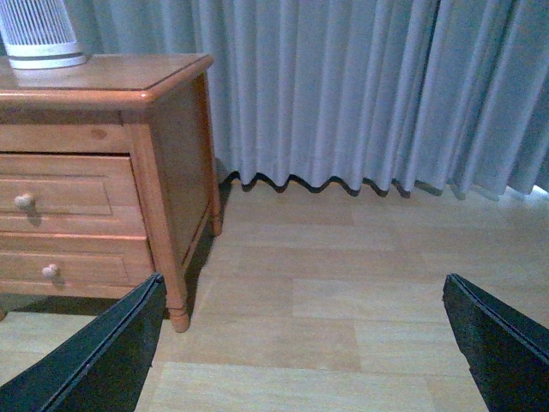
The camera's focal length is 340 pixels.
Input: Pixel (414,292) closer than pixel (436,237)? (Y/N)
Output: Y
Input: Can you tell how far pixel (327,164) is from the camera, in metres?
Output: Approx. 1.169 m
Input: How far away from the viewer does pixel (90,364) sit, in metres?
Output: Approx. 0.067 m
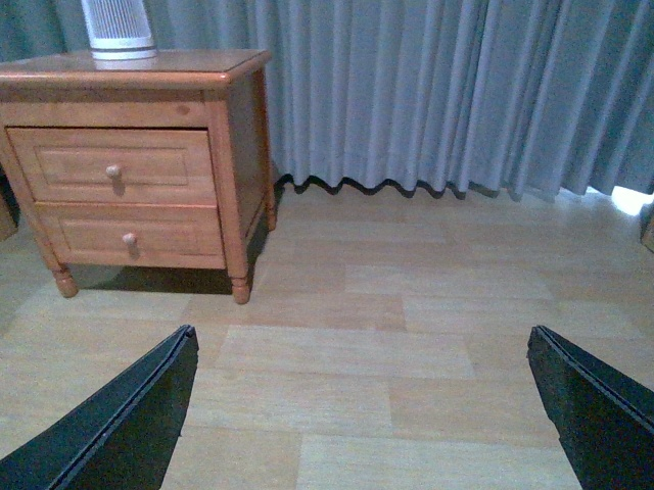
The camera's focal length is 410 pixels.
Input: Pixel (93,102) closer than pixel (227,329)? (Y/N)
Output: Y
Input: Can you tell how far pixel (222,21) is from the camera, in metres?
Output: Approx. 1.027 m
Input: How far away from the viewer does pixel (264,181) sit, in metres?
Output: Approx. 1.053 m
